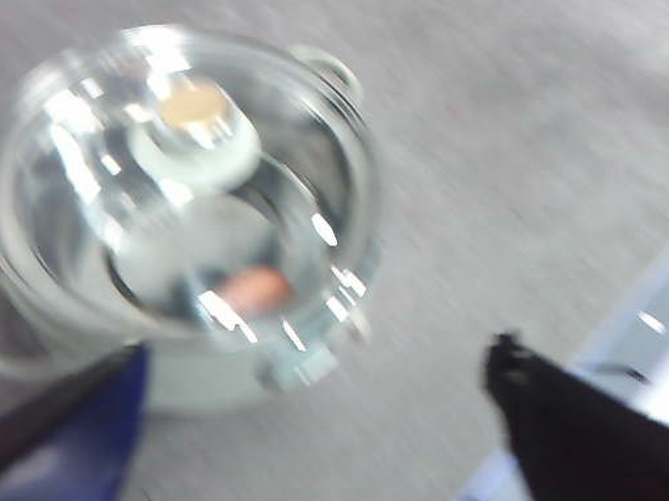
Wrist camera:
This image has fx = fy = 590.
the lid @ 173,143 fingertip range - 8.5 in
